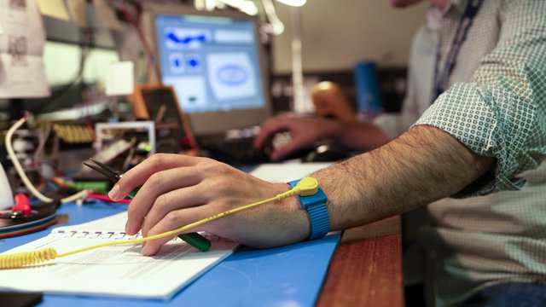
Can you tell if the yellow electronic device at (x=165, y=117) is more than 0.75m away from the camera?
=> yep
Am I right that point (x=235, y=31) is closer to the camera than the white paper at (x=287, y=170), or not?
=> nope
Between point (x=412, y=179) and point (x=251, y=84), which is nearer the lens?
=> point (x=412, y=179)
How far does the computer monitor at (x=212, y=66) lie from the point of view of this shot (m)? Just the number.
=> 2.15
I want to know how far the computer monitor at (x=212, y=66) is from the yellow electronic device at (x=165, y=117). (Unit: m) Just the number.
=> 0.40
